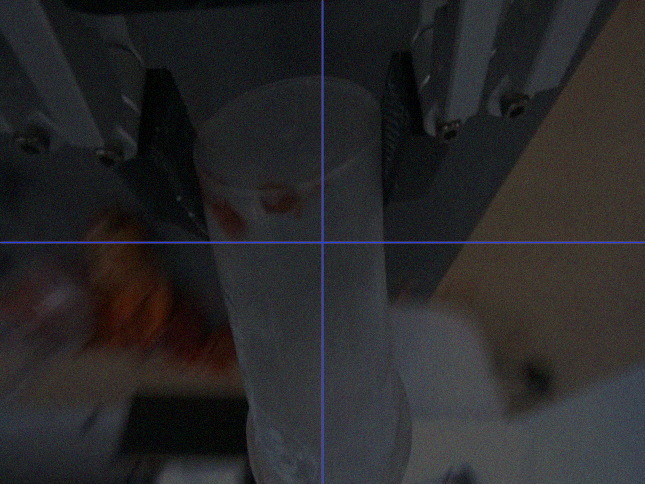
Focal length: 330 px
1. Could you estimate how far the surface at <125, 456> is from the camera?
46.5 centimetres.
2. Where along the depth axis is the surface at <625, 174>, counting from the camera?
21.1 centimetres.
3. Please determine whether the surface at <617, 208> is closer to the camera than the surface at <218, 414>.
Yes.
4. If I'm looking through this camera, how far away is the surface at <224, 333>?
34.1 centimetres.
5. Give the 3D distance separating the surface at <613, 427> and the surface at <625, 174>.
64.2 centimetres.
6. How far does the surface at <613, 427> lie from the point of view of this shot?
63.3 centimetres.
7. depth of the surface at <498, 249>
26.3 centimetres.
